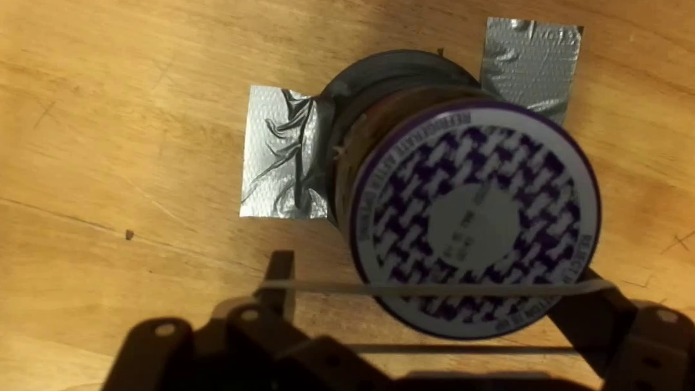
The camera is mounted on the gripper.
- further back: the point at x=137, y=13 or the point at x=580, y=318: the point at x=137, y=13
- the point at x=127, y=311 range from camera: 274 millimetres
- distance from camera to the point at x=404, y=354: 290 millimetres
